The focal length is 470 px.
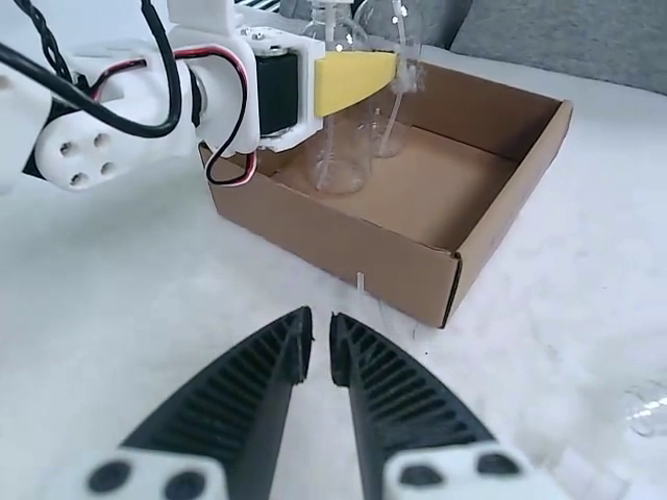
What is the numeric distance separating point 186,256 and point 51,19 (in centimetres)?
38.8

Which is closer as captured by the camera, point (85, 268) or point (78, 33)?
point (85, 268)

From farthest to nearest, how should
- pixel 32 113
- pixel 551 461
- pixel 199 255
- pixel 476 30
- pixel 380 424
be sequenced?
pixel 476 30, pixel 199 255, pixel 551 461, pixel 32 113, pixel 380 424

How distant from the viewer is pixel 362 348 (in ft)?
0.393

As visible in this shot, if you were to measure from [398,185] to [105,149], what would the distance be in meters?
0.225

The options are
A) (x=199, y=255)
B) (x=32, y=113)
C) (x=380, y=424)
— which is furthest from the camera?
(x=199, y=255)

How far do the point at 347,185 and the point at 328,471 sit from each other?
0.195 meters

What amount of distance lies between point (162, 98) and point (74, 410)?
150 mm

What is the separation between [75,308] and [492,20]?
42.8 centimetres

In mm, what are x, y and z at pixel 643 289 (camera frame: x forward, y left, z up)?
(266, -170, -22)

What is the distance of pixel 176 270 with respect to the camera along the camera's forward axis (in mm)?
271

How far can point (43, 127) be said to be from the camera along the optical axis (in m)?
0.137

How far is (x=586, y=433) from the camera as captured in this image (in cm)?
21.1

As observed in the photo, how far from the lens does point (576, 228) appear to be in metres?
0.301

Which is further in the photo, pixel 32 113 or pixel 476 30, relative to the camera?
pixel 476 30

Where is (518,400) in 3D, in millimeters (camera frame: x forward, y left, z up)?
(221, -83, -70)

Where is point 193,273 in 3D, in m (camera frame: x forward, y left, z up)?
(0.271, 0.086, -0.013)

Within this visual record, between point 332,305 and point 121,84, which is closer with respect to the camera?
point 121,84

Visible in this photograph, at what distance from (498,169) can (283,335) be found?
0.897ft

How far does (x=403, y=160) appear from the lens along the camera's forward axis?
1.187ft

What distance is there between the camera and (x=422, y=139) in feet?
1.248

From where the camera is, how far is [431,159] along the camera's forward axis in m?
0.361

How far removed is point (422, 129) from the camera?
0.389 meters
